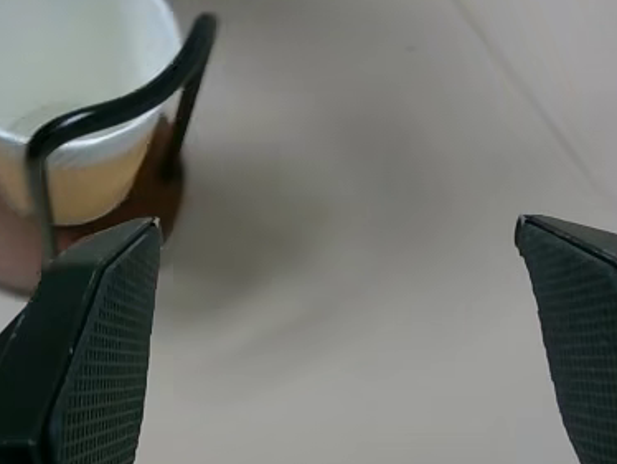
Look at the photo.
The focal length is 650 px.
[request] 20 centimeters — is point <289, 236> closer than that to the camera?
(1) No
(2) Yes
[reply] 1
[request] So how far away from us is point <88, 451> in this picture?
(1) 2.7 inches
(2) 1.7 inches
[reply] 1
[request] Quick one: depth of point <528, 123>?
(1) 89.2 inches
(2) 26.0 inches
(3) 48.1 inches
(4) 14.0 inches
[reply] 4
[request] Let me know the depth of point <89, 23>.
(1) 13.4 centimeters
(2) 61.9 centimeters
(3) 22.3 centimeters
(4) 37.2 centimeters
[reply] 3
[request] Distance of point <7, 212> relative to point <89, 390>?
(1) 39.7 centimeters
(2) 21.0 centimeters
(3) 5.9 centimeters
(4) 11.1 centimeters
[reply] 2
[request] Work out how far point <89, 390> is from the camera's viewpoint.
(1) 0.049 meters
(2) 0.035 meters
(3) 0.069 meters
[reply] 3
